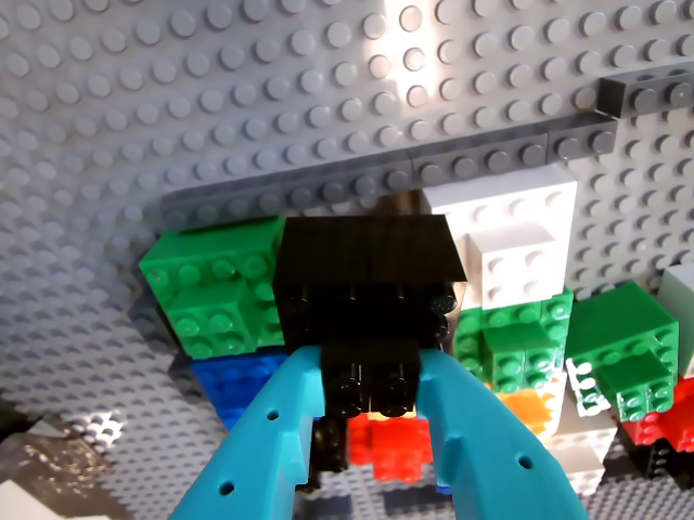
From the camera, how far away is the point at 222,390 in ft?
0.345

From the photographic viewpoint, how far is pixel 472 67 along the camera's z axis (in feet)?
0.263

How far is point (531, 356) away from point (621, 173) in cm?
5.2

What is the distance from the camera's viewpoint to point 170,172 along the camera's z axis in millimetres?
90

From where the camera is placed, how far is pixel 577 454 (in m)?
0.124

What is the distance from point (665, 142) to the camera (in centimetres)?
9.1

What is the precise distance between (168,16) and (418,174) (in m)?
0.059

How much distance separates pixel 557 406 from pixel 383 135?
0.095 metres

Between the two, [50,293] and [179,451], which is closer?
[50,293]

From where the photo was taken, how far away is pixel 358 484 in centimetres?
17.5

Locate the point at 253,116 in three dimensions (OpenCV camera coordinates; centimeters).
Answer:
(-2.1, -3.1, 8.4)

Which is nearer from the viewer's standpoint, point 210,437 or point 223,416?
point 223,416

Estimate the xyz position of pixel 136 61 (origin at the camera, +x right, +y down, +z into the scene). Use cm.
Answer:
(-4.3, -4.0, 7.7)

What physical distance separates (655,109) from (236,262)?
0.311 ft

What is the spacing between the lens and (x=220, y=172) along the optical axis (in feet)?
0.297

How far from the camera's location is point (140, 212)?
95mm

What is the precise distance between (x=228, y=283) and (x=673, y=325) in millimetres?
112

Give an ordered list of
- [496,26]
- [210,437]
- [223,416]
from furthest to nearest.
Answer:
[210,437] → [223,416] → [496,26]

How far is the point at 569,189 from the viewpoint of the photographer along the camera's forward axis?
7.6 centimetres

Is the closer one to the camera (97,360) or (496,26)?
(496,26)

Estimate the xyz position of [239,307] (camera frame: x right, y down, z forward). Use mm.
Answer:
(-23, 10, 79)

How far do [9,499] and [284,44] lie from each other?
0.247 m

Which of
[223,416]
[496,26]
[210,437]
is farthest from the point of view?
[210,437]
